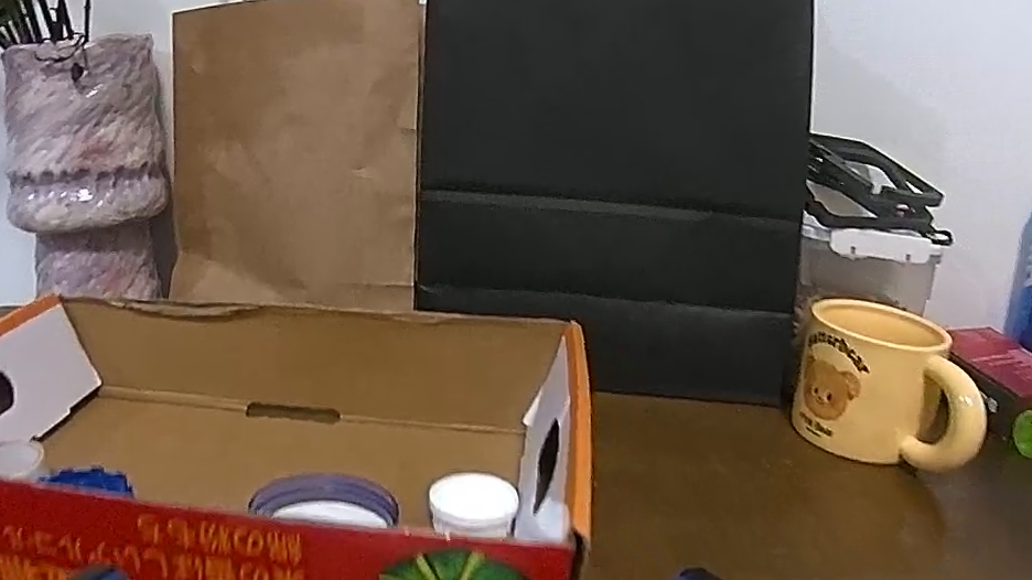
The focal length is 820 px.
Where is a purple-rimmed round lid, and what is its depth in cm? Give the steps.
Pixel: (346, 497)
Opposite edges: (258, 490), (398, 505)
Apparent span = sqrt((398 - 258)^2 + (505 - 490)^2) = 141 px
Actual span ≈ 6.5 cm
Depth = focal length * actual span / apparent span = 820 * 6.5 / 141 = 37.8 cm
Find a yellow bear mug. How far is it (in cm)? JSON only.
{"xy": [873, 377], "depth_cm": 42.2}
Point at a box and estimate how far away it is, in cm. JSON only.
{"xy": [206, 403], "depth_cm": 50.6}
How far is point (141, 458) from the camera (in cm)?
44.4
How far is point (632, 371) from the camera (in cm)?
53.4
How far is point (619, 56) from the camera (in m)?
0.475
